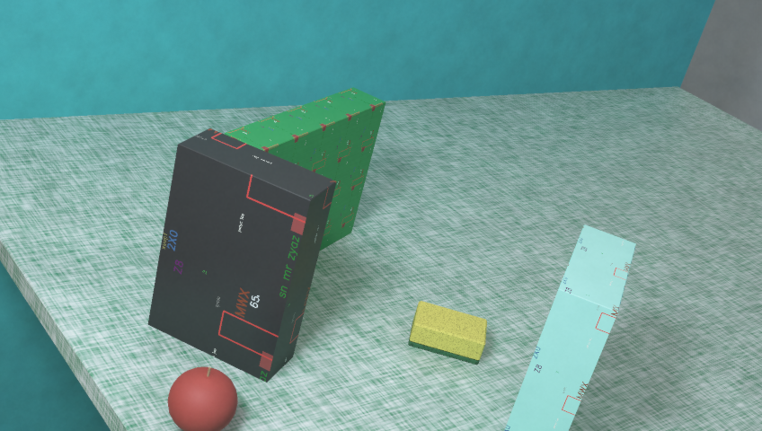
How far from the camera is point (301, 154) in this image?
3.985ft

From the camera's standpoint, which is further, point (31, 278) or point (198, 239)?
point (31, 278)

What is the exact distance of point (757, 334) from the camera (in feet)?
4.858

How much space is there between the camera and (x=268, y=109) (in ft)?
5.826

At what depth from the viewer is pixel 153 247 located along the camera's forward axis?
129.0 cm

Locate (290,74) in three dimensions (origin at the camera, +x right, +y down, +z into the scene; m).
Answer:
(-0.159, -0.247, 1.779)

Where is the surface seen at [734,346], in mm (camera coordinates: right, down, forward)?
(501, 185, 1433)

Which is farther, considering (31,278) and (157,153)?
(157,153)

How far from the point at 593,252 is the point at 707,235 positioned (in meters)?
0.760

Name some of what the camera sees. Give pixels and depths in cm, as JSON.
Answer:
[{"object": "box", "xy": [573, 333], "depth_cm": 100.0}]

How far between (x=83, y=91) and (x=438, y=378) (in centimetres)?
74.4

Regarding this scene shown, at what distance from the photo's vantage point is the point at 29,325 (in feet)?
5.633

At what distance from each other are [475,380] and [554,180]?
687 mm

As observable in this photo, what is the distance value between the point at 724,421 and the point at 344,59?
932 mm

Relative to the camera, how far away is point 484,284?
1415 mm

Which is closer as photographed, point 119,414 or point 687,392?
point 119,414

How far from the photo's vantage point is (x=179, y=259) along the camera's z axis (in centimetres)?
109.3

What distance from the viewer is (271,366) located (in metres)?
1.098
